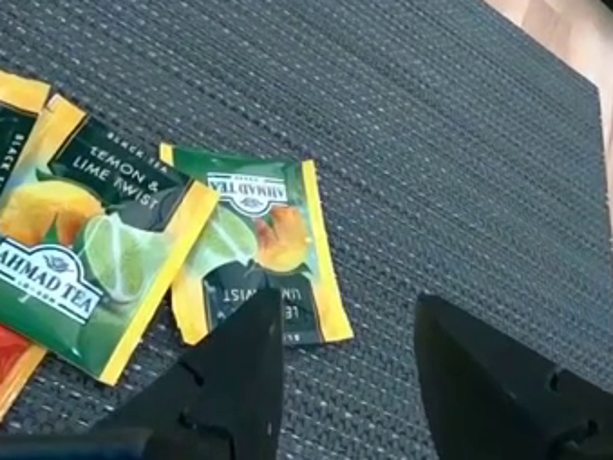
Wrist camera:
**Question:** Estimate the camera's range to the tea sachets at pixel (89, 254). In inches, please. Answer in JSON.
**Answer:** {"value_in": 7.1}

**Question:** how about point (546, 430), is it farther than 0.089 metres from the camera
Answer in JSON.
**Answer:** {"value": false}

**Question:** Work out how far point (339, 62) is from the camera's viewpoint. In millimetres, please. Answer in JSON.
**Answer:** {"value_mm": 287}

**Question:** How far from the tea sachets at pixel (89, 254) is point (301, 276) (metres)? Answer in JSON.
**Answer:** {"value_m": 0.076}

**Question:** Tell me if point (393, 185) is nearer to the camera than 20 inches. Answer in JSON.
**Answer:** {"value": true}

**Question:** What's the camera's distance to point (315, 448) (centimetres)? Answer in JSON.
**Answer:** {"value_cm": 19.8}

